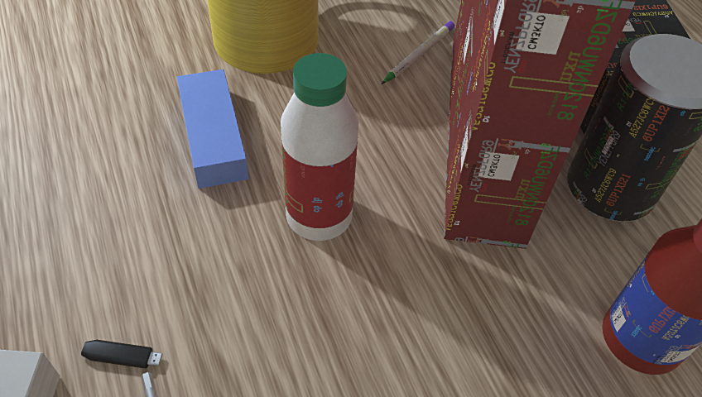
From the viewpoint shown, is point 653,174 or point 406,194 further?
point 406,194

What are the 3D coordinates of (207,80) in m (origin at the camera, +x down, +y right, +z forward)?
(-0.092, -0.112, 0.532)

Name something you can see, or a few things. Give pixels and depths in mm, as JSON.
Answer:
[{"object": "block", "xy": [212, 129], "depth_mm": 501}, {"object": "bottle", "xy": [319, 149], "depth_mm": 399}, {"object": "plug", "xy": [121, 354], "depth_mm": 410}, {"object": "pen", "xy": [419, 51], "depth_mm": 587}]

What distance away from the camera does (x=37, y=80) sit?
21.95 inches

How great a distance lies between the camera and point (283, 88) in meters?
0.563

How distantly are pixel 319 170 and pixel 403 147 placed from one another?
0.434 ft

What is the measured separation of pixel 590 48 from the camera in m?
0.335

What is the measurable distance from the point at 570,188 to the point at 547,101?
6.08 inches

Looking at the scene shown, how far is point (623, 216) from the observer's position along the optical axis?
0.483 m

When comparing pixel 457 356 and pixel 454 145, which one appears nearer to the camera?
pixel 457 356

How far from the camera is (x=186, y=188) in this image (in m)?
0.496

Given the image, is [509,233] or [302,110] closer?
[302,110]

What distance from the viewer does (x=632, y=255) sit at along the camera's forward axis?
1.562ft

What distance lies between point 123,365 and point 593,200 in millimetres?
332

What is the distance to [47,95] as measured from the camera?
0.548 metres

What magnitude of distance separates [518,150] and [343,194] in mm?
114

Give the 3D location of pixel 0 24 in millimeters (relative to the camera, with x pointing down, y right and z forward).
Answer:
(-152, -306, 598)

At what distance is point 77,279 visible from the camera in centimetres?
44.8
